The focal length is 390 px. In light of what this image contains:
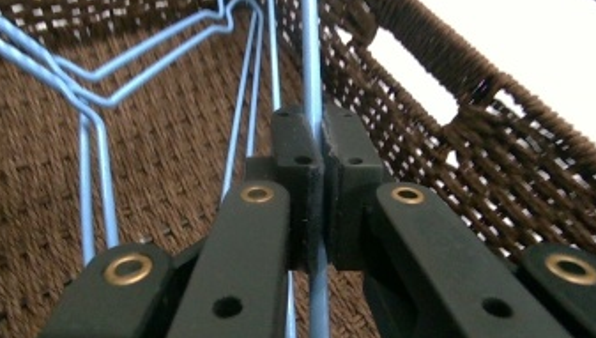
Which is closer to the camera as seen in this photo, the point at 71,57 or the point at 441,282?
the point at 441,282

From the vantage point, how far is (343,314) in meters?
0.222

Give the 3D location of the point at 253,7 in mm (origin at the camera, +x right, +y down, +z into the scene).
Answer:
(-41, -147, 350)

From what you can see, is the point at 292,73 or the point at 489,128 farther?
the point at 292,73

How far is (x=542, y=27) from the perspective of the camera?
0.499m

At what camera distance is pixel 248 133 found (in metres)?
0.276

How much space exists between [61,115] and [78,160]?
0.123ft

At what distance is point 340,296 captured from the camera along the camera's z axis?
22.8 cm

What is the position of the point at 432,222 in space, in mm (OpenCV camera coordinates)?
(25, 10, 72)

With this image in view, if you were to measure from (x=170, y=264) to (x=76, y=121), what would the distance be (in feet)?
0.733

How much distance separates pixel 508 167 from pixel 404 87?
0.082m

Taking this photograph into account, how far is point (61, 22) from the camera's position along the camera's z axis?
10.93 inches

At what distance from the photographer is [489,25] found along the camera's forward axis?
466 millimetres

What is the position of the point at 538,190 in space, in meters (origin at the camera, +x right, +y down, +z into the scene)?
(0.127, 0.011, 0.206)

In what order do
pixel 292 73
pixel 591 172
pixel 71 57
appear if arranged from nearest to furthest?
pixel 591 172 < pixel 71 57 < pixel 292 73

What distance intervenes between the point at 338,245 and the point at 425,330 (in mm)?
34

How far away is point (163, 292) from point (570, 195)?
208mm

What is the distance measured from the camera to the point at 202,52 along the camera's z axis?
0.310 meters

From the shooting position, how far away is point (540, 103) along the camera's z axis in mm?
197

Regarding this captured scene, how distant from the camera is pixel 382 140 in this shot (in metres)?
0.279

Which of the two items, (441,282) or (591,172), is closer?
(441,282)

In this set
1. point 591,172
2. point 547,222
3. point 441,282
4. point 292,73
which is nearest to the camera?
point 441,282

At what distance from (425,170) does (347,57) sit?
98 mm
